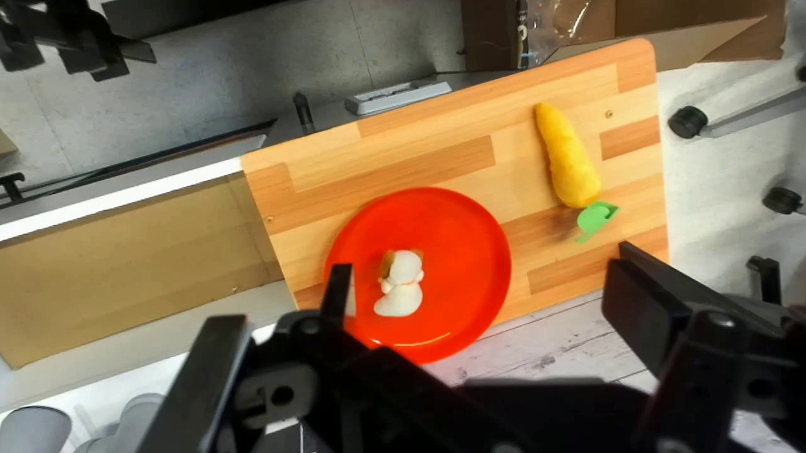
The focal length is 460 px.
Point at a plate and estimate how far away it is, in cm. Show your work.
Location: (466, 265)
Endpoints: (335, 238), (503, 303)
Span in pixels = sqrt((503 - 335)^2 + (303 - 238)^2) = 180 px
Physical span: about 17.1 cm
Distance from the camera = focal length * physical span / span in pixels = 460 * 17.1 / 180 = 43.7 cm
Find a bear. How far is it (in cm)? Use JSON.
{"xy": [402, 285], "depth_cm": 44.0}
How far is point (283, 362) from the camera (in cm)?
10.3
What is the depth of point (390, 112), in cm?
40.9
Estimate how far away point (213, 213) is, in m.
0.498
